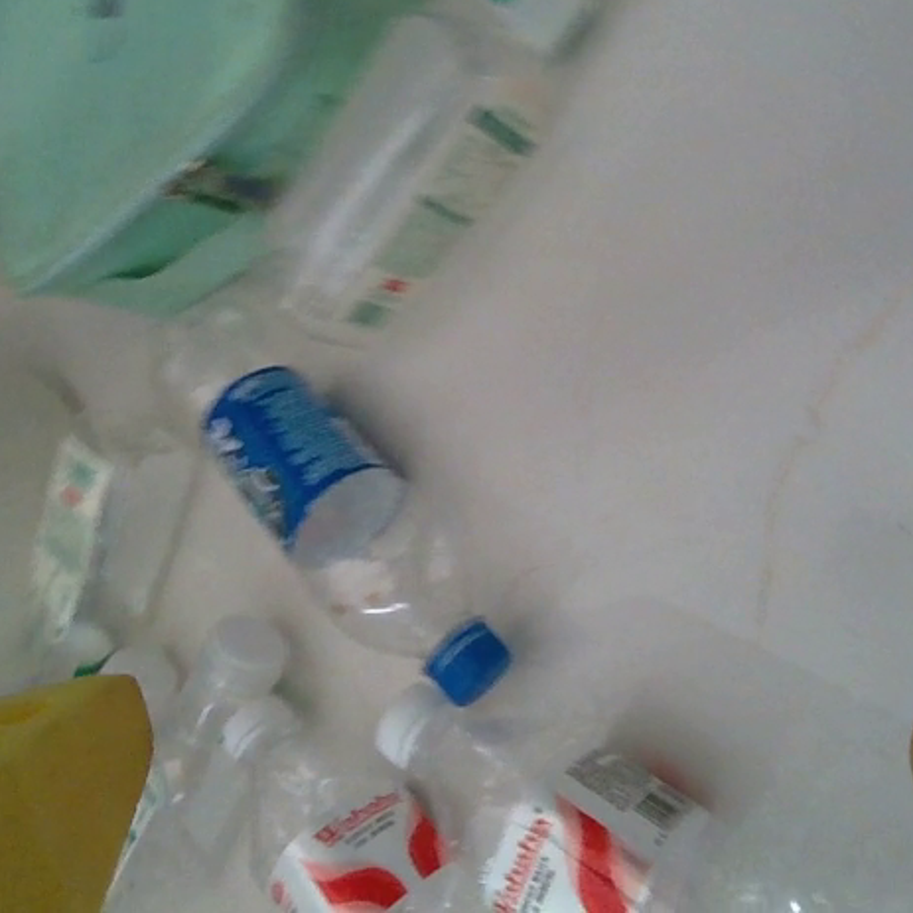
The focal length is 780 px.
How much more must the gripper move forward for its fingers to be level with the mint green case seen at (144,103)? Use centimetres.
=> About 29.8 centimetres.
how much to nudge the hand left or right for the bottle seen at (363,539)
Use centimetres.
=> My estimate is 6.6 centimetres left.
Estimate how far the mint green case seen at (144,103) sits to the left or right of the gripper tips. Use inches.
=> Around 6.7 inches left.
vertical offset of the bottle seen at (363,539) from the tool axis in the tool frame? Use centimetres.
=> Move the gripper 10.3 centimetres down.
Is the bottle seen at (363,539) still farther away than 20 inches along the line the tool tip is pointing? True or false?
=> False
